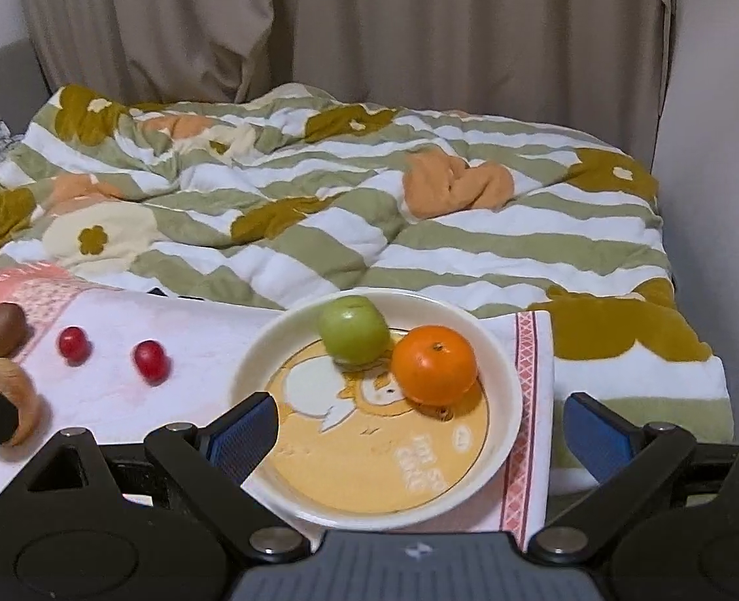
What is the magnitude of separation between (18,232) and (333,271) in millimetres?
827

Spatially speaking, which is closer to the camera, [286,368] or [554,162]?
[286,368]

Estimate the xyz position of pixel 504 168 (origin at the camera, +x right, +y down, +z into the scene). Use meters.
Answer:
(0.262, -0.259, 0.909)

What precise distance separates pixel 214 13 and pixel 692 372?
4.682 feet

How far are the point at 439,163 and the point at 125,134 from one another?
79.0cm

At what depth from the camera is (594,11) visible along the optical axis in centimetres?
106.4

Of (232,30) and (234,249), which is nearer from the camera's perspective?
(234,249)

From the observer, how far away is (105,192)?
979 millimetres

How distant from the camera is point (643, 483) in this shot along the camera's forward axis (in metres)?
0.067

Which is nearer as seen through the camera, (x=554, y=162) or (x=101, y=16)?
(x=554, y=162)

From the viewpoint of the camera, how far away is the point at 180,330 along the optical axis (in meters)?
0.423

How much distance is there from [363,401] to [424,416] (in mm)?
46

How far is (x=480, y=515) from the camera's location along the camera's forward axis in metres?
0.278

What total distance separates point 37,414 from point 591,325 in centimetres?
57.3

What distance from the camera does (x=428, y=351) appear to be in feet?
1.063

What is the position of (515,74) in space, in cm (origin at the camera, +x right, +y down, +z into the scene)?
(41.3, -65.4, 126.2)

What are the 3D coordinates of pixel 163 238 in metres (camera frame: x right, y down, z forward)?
(-0.390, -0.113, 0.863)

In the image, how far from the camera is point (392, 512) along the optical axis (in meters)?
0.280

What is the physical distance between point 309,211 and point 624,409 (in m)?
0.626

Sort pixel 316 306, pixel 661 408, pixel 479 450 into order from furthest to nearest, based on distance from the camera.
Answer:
pixel 661 408
pixel 316 306
pixel 479 450

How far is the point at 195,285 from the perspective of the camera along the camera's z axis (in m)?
0.762

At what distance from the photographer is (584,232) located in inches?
30.75

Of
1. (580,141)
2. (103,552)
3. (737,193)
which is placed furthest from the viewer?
(580,141)
